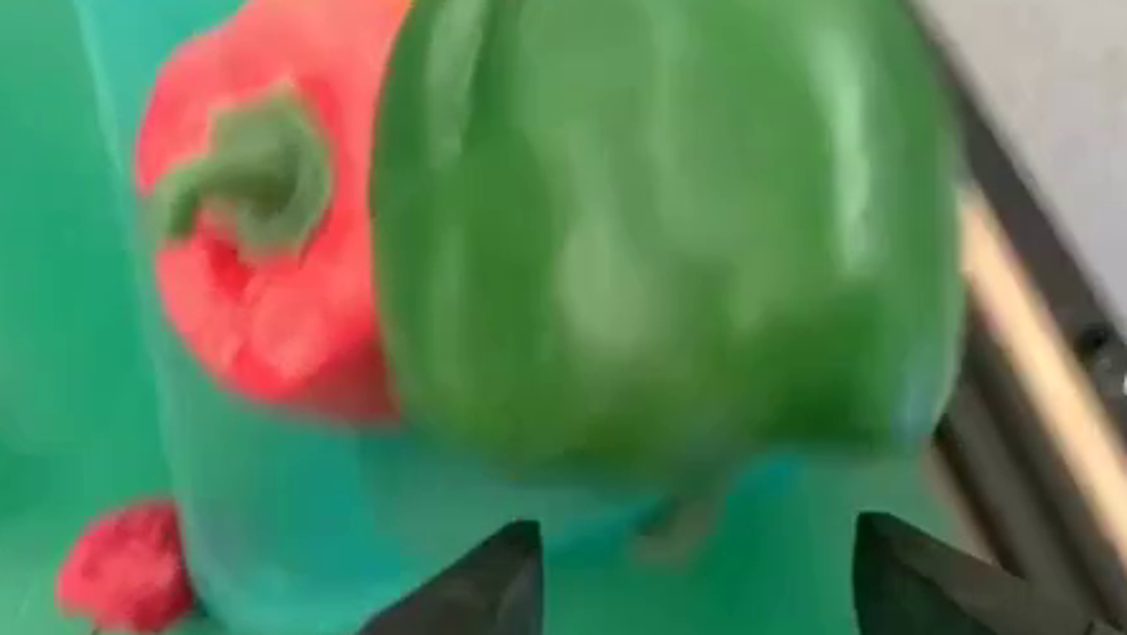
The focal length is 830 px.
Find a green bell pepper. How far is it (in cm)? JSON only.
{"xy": [664, 177], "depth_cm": 8.8}
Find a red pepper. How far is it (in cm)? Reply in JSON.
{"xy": [256, 131], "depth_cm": 14.4}
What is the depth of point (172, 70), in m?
0.154
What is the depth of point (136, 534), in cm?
19.8
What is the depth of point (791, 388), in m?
0.091
